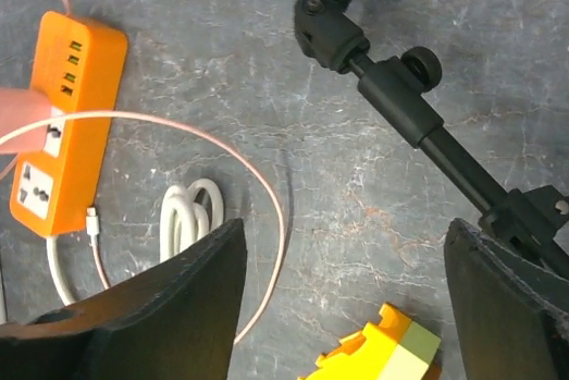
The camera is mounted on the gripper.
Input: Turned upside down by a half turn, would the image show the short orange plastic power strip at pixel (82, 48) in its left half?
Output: no
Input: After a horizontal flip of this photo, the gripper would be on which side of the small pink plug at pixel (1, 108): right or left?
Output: left
